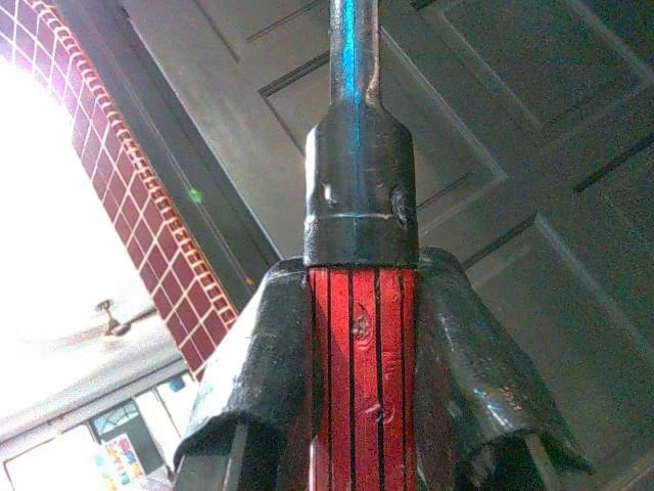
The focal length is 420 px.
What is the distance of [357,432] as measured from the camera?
0.077 meters

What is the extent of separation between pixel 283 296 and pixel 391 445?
3.4 cm

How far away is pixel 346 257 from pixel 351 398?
0.086 ft

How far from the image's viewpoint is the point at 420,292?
7.6cm

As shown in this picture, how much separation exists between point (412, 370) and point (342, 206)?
33mm

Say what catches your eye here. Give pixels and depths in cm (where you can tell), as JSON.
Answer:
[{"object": "dark panelled door", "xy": [531, 153]}, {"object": "ribbed red handle", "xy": [363, 380], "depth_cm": 7.7}]

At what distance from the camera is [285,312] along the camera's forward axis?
0.231ft

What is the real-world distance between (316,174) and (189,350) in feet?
2.086

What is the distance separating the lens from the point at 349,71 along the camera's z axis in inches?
3.42

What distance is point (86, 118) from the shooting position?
0.674 metres

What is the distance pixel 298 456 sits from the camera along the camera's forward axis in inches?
2.51

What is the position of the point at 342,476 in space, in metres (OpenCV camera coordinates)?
(0.002, 0.043, 0.078)

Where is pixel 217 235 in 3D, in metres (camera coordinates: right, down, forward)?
(-0.167, -0.015, 0.618)

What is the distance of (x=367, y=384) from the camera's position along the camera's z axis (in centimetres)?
7.7

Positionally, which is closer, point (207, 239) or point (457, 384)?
point (457, 384)

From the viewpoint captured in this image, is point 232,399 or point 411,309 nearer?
point 232,399

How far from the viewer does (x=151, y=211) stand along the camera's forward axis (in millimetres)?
629
